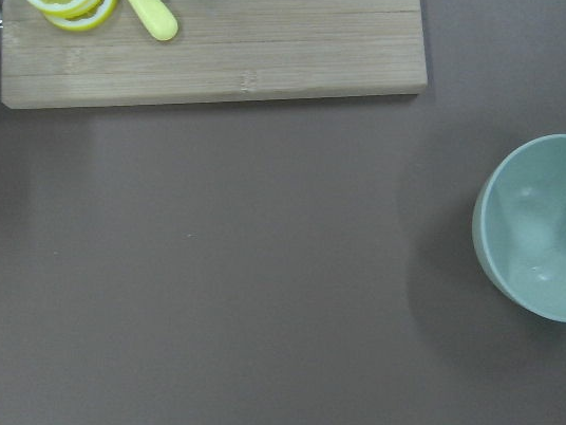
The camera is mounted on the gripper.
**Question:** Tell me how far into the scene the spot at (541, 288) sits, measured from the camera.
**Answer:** 38.3 cm

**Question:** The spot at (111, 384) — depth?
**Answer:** 36.2 cm

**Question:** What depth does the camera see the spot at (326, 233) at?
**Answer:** 38.9 cm

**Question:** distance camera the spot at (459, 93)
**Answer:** 41.4 cm

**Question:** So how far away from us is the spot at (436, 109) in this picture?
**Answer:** 41.0 cm

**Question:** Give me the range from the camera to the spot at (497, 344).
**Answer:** 38.6 cm

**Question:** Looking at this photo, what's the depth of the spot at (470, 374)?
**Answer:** 38.1 cm

